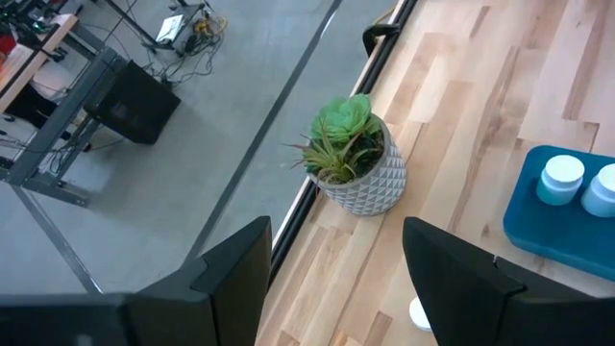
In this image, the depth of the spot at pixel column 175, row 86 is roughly 275.0 centimeters.
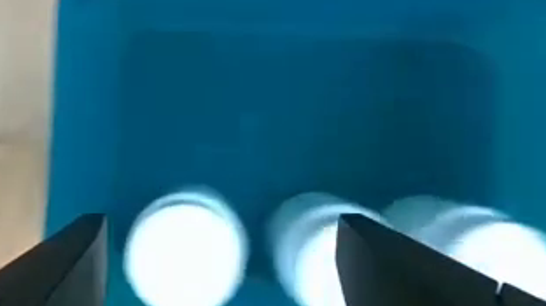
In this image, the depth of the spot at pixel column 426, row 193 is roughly 25.9 centimeters.
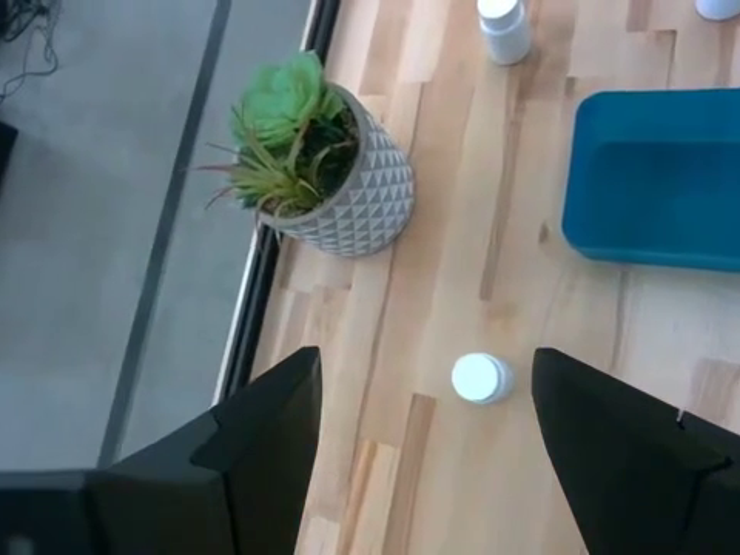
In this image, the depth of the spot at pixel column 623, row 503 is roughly 7.2 centimeters.
